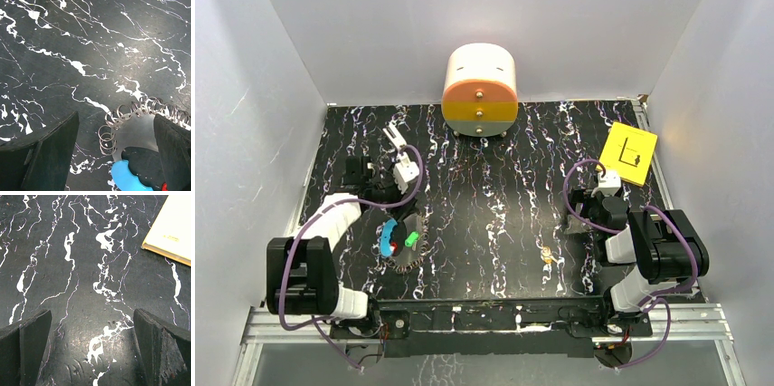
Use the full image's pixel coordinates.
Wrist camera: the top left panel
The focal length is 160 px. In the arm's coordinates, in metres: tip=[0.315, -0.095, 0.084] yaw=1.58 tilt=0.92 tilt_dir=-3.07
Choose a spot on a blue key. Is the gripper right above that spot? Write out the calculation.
Blue key: pixel (127, 180)
Going straight down, the gripper lands at: (119, 112)
Error right in the image: about 0.012 m
Error up in the image: about -0.091 m
Image right, in the arm's axes = (cos(yaw), sin(yaw)) = (cos(1.58), sin(1.58)) = (-0.009, 1.000)
Image up, in the arm's axes = (-sin(yaw), cos(yaw)) = (-1.000, -0.009)
Move = error right * image right + error up * image up = 0.012 * (-0.009, 1.000) + (-0.091) * (-1.000, -0.009) = (0.091, 0.013) m
Target = tip + move = (0.315, -0.095) + (0.091, 0.013) = (0.406, -0.082) m
Distance to move = sqrt(0.091^2 + 0.013^2) = 0.092 m
Lined up (within 0.02 m)? 0.092 >= 0.02, so no
